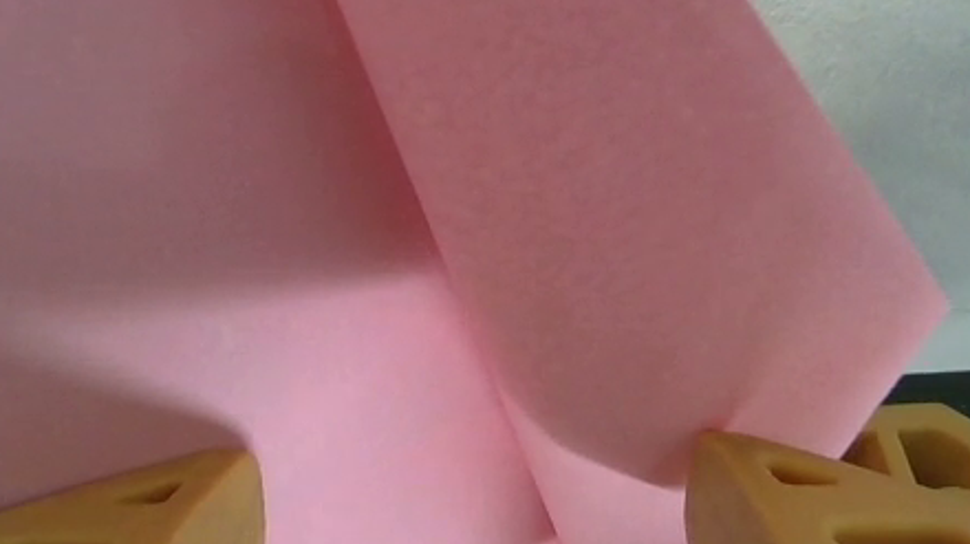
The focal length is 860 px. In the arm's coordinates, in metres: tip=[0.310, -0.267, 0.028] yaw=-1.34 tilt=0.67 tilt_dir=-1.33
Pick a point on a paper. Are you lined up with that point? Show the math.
Paper: at (168, 243)
Where the gripper would land if lowered vertically: (396, 410)
Error right in the image ≈ -0.023 m
Error up in the image ≈ 0.031 m
Image right, in the arm's axes = (cos(yaw), sin(yaw)) = (cos(-1.34), sin(-1.34)) = (0.229, -0.973)
Image up, in the arm's axes = (-sin(yaw), cos(yaw)) = (0.973, 0.229)
Move = error right × image right + error up × image up = -0.023 × (0.229, -0.973) + 0.031 × (0.973, 0.229) = (0.025, 0.029) m
New position = tip + move = (0.310, -0.267) + (0.025, 0.029) = (0.335, -0.238) m
Distance to move = √(0.025² + 0.029²) = 0.038 m
Lined up (within 0.02 m)? 0.038 ≥ 0.02, so no
